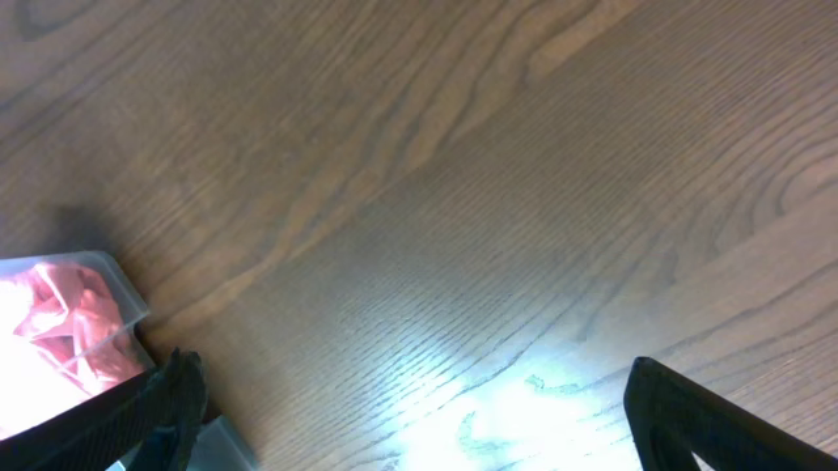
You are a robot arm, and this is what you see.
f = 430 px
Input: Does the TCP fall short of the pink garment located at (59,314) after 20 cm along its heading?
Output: No.
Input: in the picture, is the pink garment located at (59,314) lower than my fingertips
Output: No.
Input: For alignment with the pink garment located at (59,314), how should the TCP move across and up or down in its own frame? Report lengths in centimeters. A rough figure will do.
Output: 24 cm left / 9 cm down.
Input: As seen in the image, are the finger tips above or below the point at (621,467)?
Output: Above.
